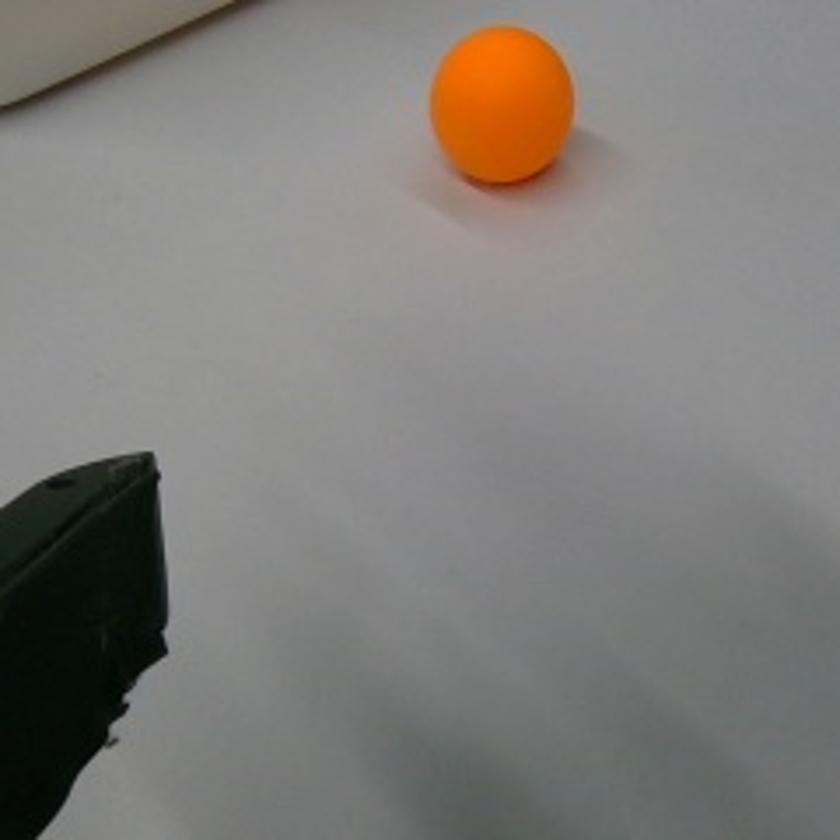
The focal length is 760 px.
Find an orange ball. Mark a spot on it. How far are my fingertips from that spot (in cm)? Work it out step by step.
Where the fingertips would meet: at (517, 464), depth ≈ 11.2 cm
Orange ball: at (502, 82), depth ≈ 19.7 cm
Ahead = object depth - fingertip depth = 19.7 - 11.2 = 8.5 cm
Right of the fingertips ≈ 0.3 cm
Down from the fingertips ≈ -9.4 cm
Distance = √(ahead² + right² + down²) = √(8.5² + 0.3² + (-9.4)²) = 12.7 cm
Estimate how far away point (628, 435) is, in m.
0.164
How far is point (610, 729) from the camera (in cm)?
12.8
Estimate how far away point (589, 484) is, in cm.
15.8
